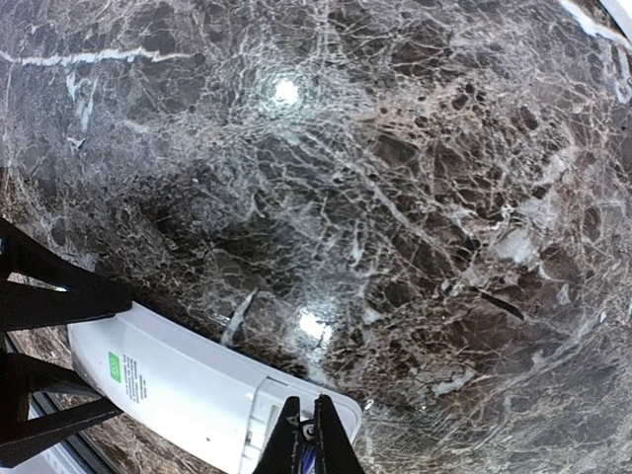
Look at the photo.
What's the camera depth reading for the point at 221,94? In mm, please. Don't use digits. one hundred fourteen millimetres
distance from camera to the point at 322,117? In mm, please. Don't use digits. one hundred four millimetres
Guess how far the point at 369,372 is from the lens. In mm, please. Don't use digits. one hundred eight millimetres
camera to the point at 485,202 distance pls
In mm, please. Don't use digits. ninety-two millimetres
What's the z-distance of the point at 263,34 from the camera? In mm, please. Don't use digits. one hundred seven millimetres
Tell me the distance between the point at 221,94 and the point at 394,385. In mm, please. Don't use digits. one hundred twenty-one millimetres
